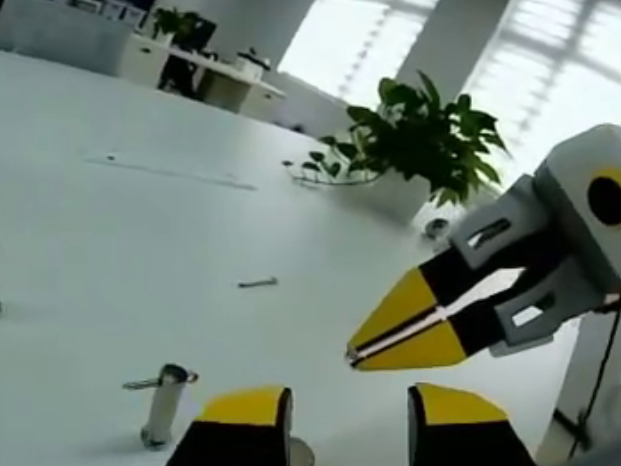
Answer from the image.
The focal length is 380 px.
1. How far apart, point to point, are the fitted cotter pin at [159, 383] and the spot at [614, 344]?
Roughly 98.9 in.
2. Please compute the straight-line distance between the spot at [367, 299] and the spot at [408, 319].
Roughly 12.3 in.
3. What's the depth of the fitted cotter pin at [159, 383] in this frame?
Roughly 6.1 in.
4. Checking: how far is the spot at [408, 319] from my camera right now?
Roughly 6.3 in.
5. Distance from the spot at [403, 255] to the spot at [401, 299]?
Roughly 21.6 in.
